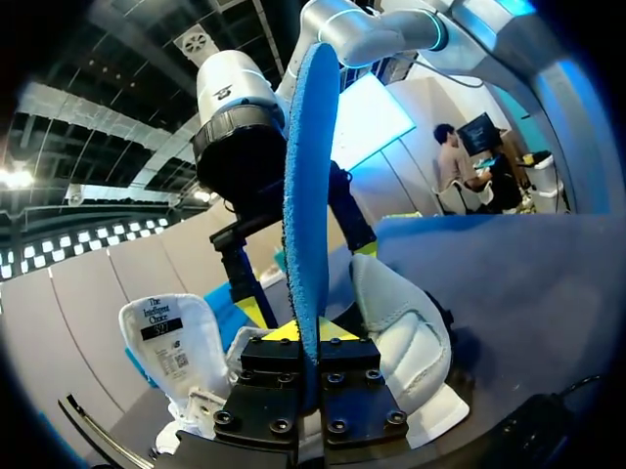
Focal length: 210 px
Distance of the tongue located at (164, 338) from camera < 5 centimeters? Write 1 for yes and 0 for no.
0
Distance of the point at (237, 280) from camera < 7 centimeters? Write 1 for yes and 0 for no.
0
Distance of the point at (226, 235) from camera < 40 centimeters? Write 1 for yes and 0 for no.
1
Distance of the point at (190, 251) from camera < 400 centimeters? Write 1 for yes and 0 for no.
1
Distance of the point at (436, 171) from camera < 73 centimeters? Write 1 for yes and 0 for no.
0
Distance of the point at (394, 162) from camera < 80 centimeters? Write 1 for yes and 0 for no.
0
